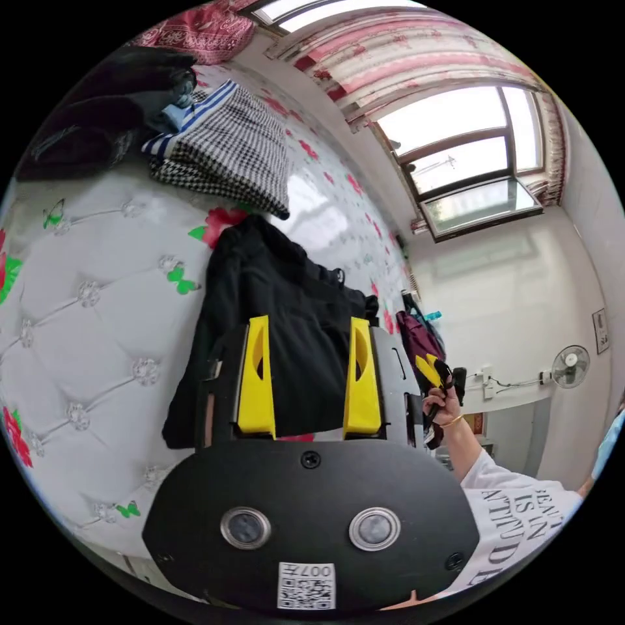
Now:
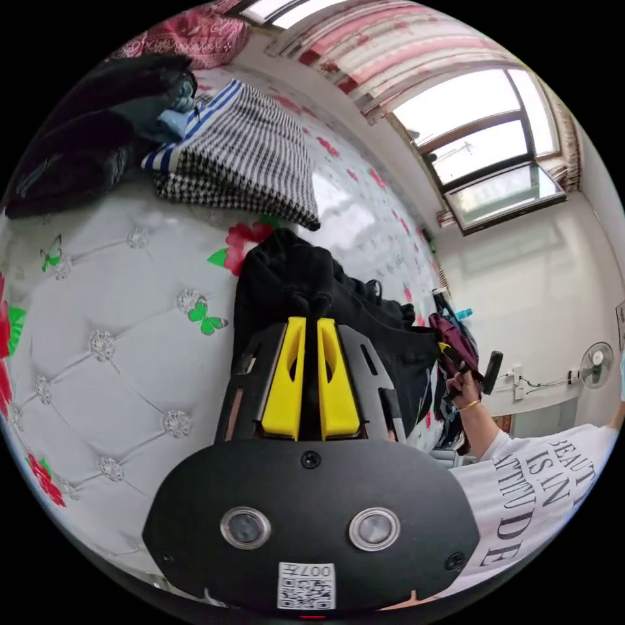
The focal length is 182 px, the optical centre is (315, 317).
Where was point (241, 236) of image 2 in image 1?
[219, 218]
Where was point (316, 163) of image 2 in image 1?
[295, 164]
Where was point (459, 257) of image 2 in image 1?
[430, 263]
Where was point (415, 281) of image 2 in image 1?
[383, 280]
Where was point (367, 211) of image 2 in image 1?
[340, 212]
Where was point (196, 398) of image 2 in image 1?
[166, 349]
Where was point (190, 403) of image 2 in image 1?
[160, 353]
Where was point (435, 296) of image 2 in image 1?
[404, 296]
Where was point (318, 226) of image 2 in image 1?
[288, 215]
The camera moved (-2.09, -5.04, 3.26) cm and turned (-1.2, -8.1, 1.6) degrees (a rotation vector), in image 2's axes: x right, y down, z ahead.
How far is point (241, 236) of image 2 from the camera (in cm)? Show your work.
Match in image 1: (219, 218)
Lens distortion: too large to triangulate
Depth ≈ 25.2 cm
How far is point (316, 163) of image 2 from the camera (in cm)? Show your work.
Match in image 1: (295, 164)
Lens distortion: too large to triangulate
Depth ≈ 48.7 cm
